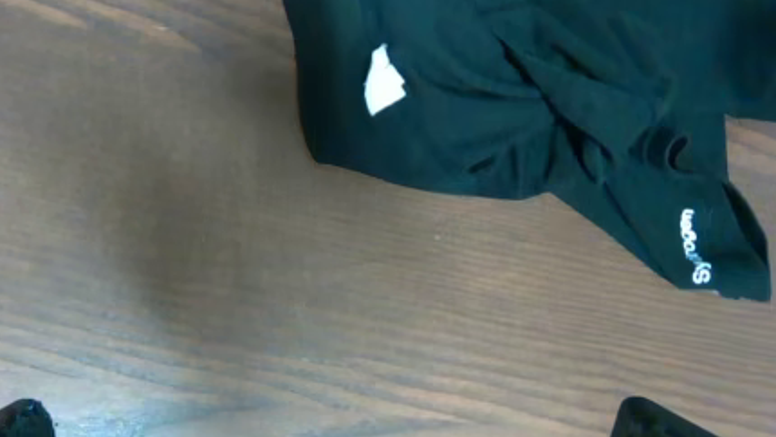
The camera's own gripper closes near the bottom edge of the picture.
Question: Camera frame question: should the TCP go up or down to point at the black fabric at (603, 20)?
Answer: up

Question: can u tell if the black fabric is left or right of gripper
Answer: right

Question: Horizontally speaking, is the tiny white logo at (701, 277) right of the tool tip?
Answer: yes

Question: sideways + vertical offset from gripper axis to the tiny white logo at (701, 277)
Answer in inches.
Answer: 9.3 inches to the right; 4.7 inches down

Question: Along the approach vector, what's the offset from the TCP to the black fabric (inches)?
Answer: 12.9 inches

